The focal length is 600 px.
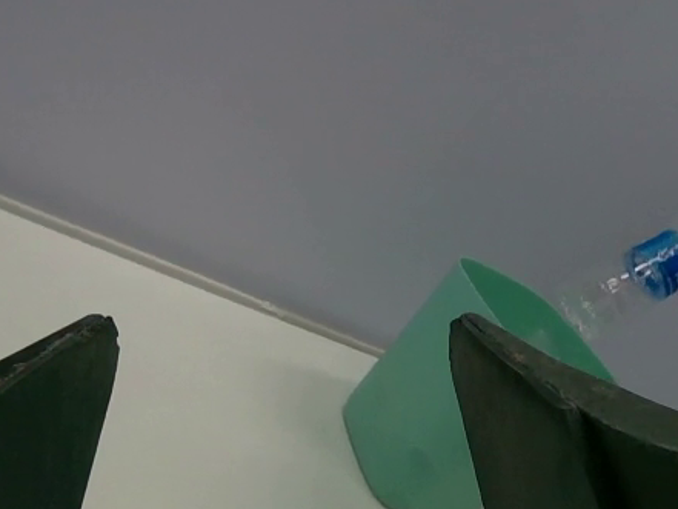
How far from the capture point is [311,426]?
2.423 ft

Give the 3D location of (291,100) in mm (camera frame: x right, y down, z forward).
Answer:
(-60, -192, 751)

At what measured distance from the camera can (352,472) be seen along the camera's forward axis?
71.8 cm

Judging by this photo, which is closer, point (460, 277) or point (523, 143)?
point (460, 277)

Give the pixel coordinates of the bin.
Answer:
(455,422)

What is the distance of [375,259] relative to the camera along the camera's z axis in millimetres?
925

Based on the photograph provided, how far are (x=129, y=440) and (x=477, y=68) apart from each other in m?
0.601

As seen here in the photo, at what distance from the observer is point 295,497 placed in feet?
2.061

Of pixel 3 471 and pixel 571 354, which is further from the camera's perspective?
pixel 571 354

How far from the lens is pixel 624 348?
1.057 m

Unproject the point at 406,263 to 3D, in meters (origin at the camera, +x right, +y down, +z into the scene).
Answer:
(0.104, 0.014, 0.943)

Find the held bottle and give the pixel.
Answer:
[634,274]

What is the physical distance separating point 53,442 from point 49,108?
2.230 ft

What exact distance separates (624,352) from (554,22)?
0.587m

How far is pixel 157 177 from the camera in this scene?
771 mm

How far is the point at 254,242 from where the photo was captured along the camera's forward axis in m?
0.861

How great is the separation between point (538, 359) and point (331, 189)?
2.412ft

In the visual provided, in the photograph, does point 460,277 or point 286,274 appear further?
point 286,274

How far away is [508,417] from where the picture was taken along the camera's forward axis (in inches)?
4.39
